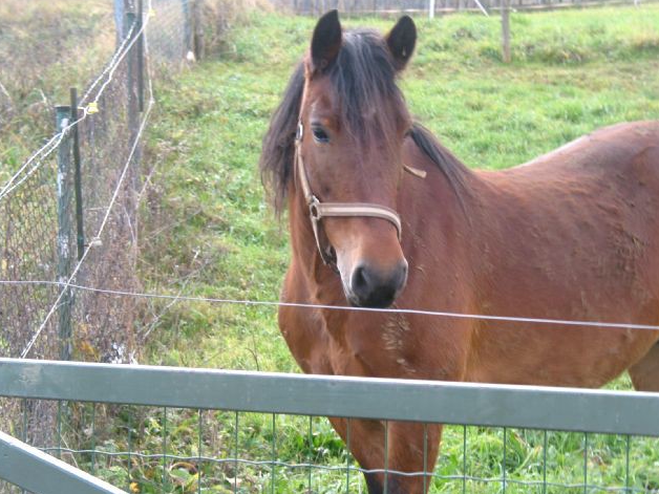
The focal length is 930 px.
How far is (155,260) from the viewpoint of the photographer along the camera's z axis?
6316 mm

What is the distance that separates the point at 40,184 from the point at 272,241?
3196 millimetres

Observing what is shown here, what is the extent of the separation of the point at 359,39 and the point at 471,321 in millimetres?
1147

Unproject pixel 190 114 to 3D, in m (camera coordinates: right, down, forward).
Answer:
(-1.46, -1.39, 9.82)

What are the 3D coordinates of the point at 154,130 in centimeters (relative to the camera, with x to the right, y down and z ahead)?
(-164, -109, 873)

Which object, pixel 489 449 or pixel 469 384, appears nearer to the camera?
pixel 469 384

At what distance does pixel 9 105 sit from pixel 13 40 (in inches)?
150

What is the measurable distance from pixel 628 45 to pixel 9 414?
1186 centimetres

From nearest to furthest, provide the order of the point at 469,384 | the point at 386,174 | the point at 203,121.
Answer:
the point at 469,384
the point at 386,174
the point at 203,121

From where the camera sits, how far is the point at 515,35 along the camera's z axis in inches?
555

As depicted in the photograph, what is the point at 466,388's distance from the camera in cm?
184

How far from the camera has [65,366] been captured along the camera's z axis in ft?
6.44

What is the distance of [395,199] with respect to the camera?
10.00 ft

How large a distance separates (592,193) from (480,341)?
3.24 feet

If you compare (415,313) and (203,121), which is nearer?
(415,313)

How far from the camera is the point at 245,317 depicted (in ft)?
19.7

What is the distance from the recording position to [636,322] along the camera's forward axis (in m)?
4.12

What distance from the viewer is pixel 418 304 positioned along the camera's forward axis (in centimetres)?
334

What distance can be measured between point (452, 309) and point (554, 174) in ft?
3.76

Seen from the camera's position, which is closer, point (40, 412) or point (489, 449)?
point (40, 412)

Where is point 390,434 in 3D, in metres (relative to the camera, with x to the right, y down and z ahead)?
(0.22, 0.68, 3.36)

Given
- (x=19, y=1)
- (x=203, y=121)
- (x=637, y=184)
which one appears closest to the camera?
(x=637, y=184)

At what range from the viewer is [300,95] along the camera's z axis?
11.3 feet
